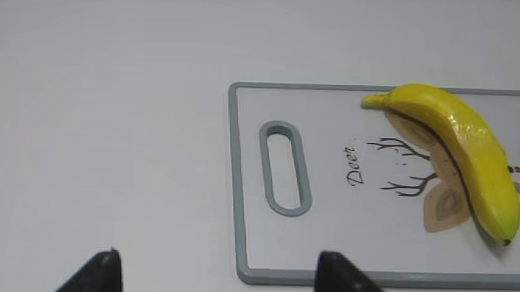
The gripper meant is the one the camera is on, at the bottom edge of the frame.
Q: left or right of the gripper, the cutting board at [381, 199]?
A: Right
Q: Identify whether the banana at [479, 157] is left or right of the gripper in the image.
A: Right
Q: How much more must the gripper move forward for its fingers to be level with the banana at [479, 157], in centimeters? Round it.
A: 30 cm
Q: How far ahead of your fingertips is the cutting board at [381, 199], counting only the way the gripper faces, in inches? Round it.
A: 11 in
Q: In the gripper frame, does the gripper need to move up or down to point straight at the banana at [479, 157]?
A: Down
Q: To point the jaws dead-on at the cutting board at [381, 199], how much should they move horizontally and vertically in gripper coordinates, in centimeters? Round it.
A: 15 cm to the right, 11 cm down
